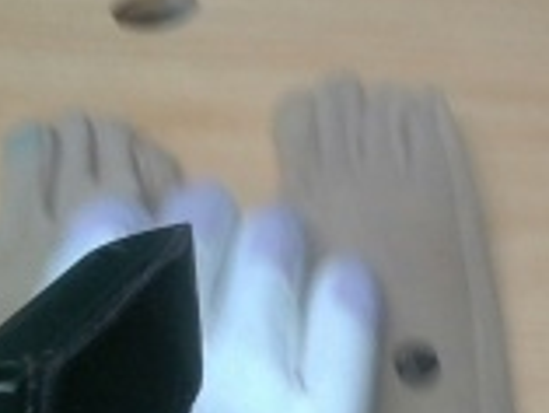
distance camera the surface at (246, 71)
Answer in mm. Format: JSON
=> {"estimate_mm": 406}
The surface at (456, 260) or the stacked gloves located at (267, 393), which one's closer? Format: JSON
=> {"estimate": "stacked gloves located at (267, 393)"}
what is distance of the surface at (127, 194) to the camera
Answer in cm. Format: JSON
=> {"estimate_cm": 33.1}
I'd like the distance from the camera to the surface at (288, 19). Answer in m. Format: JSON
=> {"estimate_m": 0.441}
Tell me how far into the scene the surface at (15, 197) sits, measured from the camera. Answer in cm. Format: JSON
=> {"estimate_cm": 33.9}
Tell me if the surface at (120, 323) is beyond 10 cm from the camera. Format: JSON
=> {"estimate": false}
